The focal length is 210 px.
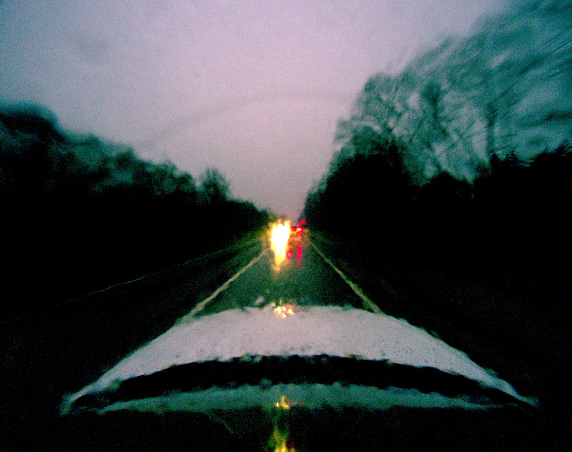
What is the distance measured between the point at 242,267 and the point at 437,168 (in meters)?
28.6

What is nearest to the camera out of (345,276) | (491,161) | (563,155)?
(345,276)

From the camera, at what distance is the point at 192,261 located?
1042 centimetres

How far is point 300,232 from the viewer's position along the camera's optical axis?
21601 mm

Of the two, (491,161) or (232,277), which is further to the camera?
(491,161)

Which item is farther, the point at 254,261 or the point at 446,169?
the point at 446,169

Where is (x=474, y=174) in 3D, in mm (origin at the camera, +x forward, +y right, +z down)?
(17621, 15157, -4123)

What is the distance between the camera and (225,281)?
20.3 ft

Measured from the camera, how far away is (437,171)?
2326cm

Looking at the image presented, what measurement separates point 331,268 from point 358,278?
1.26 metres

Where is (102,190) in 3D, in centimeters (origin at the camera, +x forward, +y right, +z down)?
(1908, -1675, -302)

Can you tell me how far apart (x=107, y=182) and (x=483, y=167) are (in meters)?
36.4

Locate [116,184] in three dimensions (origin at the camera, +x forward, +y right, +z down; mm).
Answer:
(19513, -15840, -3634)

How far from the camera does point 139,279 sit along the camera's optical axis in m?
7.09

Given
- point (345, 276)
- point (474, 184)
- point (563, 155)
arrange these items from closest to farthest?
point (345, 276)
point (563, 155)
point (474, 184)

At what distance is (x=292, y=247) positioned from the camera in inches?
848

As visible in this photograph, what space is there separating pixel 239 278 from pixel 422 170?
75.2 feet

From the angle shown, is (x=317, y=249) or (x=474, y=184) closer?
(x=317, y=249)

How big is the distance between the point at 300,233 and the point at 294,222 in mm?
1292

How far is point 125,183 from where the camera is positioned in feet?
59.7

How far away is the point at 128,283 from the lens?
21.2 ft

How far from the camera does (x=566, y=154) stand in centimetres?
844

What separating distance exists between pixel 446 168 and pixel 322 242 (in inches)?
633
